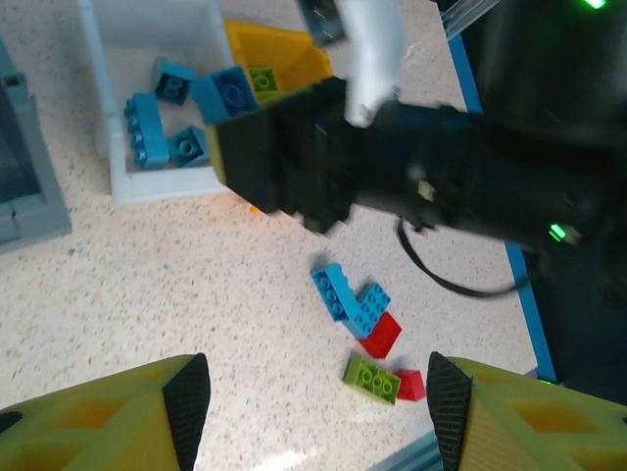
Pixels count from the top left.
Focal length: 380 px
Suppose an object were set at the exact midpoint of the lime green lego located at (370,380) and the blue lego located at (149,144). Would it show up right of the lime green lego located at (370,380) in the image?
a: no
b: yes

a

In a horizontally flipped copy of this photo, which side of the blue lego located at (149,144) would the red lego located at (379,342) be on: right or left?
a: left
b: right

a

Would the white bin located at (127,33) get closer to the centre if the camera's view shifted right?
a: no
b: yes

a

